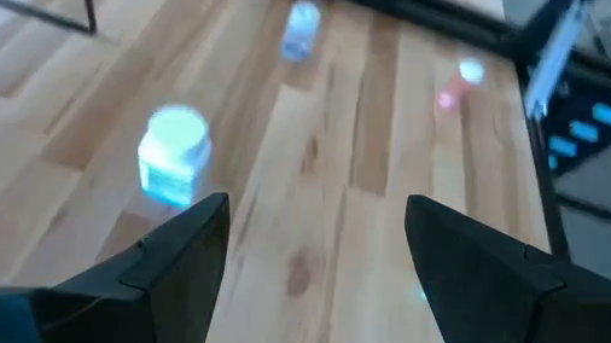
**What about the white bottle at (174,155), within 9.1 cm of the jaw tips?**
no

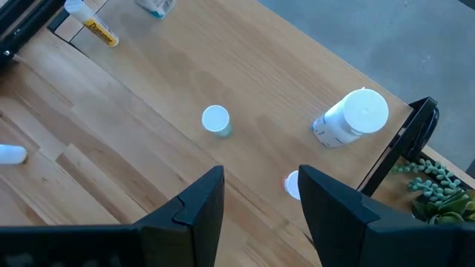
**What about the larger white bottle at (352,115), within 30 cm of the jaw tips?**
yes

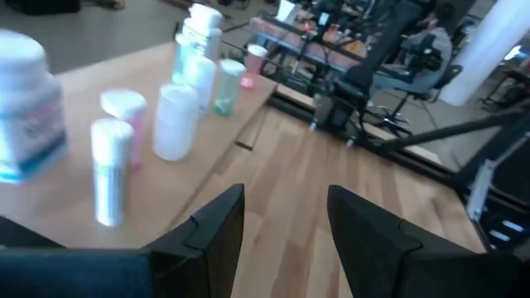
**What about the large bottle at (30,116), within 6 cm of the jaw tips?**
no

